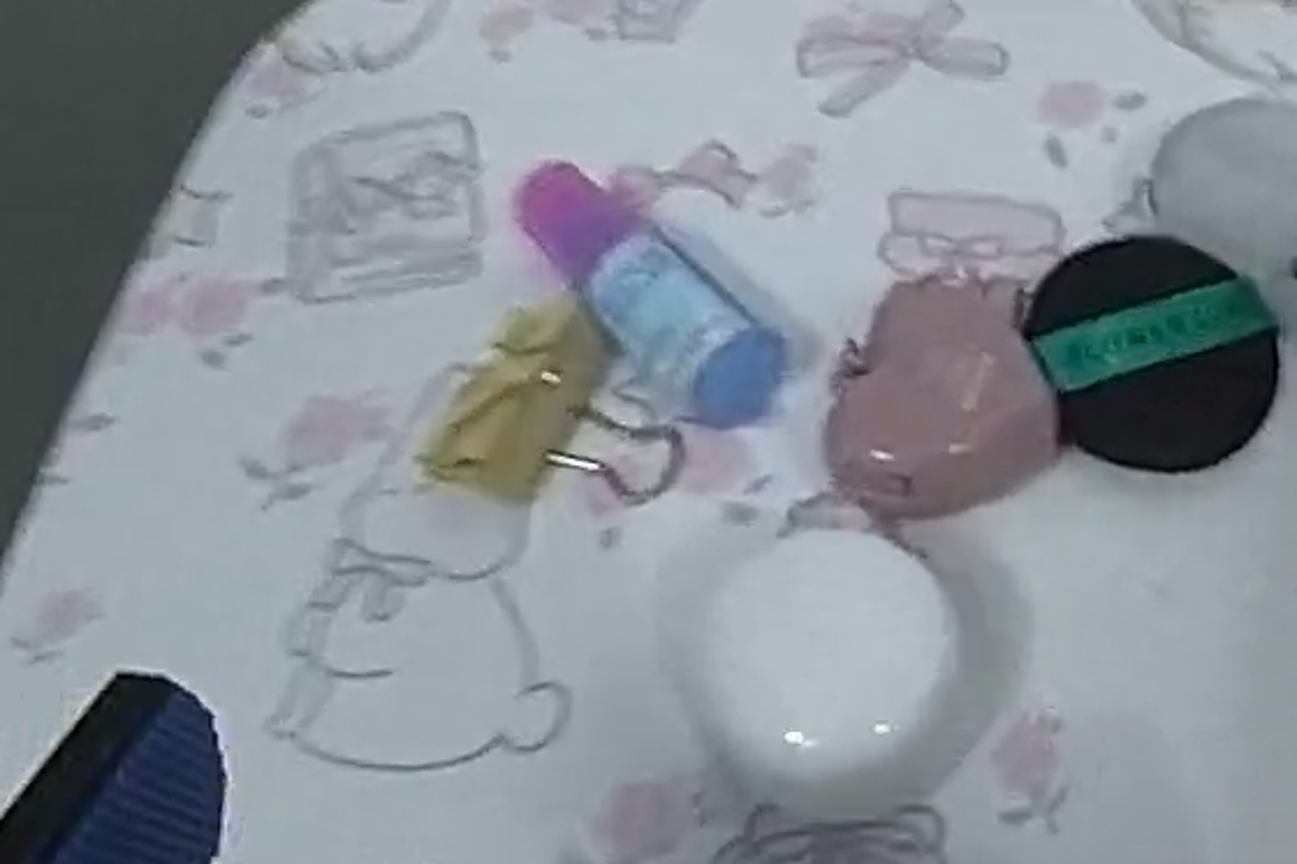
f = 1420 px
If the camera pans left, will the pink pouch drift toward the middle of the frame?
=> no
Seen from the camera, does reaching the white jar from its right put the hand between the gold binder clip and the white jar?
=> no
Suppose the white jar is dragged straight away from the purple cap at [573, 214]. Which way does it move in the camera's view, left or right?
=> right
If this photo were rotated 90 degrees counterclockwise, would the pink pouch end up above or below the purple cap at [573, 214]?
=> above
